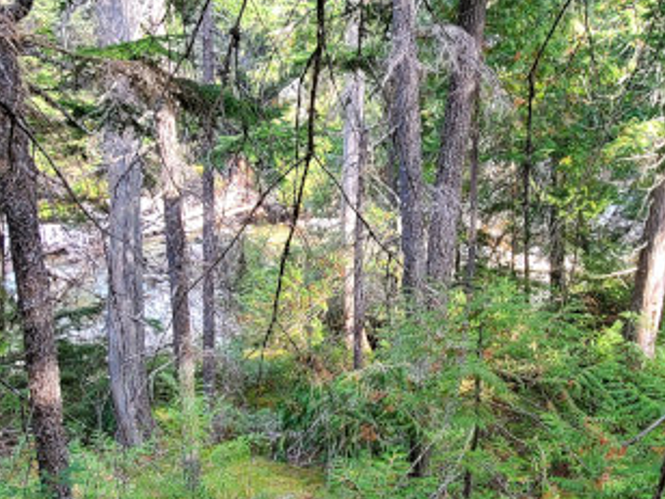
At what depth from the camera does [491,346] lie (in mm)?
4343

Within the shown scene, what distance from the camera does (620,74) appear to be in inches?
389

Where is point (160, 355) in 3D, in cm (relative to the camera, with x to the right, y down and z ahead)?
(-250, 162, 1177)

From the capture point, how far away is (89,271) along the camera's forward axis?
11894 mm

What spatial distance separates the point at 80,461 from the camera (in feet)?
23.4

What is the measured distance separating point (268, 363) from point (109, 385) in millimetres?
2601

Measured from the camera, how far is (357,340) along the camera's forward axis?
8639 millimetres

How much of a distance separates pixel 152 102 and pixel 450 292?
243cm

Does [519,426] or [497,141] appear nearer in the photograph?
[519,426]

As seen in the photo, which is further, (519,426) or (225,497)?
(225,497)

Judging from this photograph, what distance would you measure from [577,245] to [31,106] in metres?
11.2

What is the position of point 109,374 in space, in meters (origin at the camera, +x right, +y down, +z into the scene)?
(-3.36, 1.96, 12.17)

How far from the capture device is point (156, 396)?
12002 mm

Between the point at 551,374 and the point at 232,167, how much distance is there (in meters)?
3.27

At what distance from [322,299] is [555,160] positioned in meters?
4.91

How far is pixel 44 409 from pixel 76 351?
7.64 metres

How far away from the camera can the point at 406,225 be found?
8.04 metres

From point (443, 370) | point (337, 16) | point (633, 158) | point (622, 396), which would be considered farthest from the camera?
point (633, 158)

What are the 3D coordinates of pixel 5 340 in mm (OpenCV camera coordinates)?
(-3424, 987, 8612)

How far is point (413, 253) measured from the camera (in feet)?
26.8

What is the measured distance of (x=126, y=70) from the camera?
17.0 feet

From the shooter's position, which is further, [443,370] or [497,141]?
[497,141]

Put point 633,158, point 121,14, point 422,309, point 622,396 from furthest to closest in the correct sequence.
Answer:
point 121,14, point 633,158, point 422,309, point 622,396
